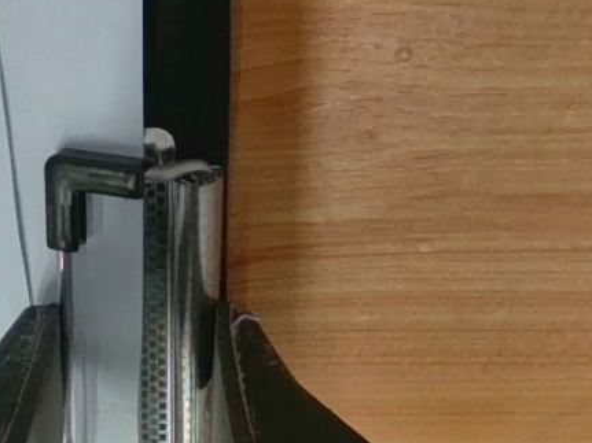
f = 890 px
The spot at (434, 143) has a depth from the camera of 14.3 centimeters.
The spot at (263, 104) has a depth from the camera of 13.8 centimeters.
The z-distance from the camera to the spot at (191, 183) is 13.8 centimeters.
